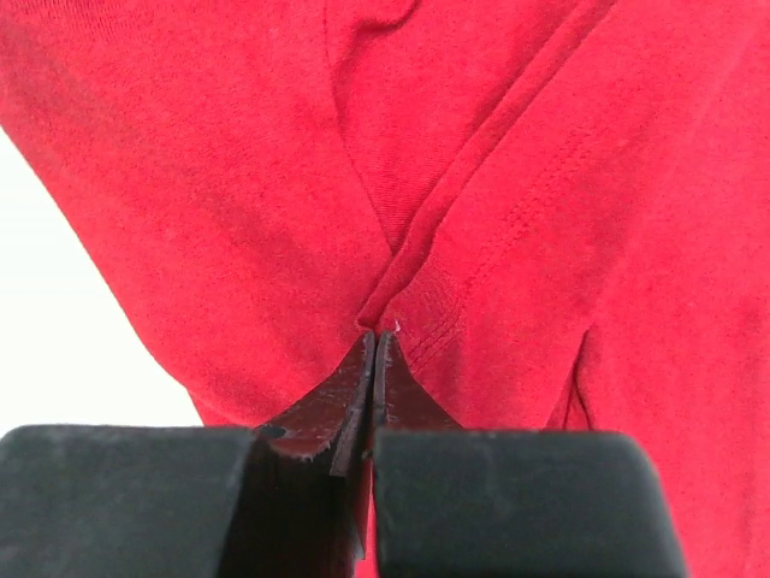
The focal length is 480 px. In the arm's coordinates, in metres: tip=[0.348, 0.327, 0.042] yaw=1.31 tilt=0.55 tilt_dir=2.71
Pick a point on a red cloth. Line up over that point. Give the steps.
Red cloth: at (527, 181)
Spot straight below the gripper: (376, 335)
Gap right in the image ≈ 0.047 m
Gap up in the image ≈ 0.049 m
Image right, in the arm's axes = (cos(yaw), sin(yaw)) = (cos(1.31), sin(1.31)) = (0.258, 0.966)
Image up, in the arm's axes = (-sin(yaw), cos(yaw)) = (-0.966, 0.258)
Move = gap right * image right + gap up * image up = 0.047 * (0.258, 0.966) + 0.049 * (-0.966, 0.258) = (-0.035, 0.058) m
Target = tip + move = (0.348, 0.327) + (-0.035, 0.058) = (0.313, 0.385) m
Length of the move = sqrt((-0.035)^2 + 0.058^2) = 0.068 m
Lined up already (within 0.02 m)? 0.068 >= 0.02, so no
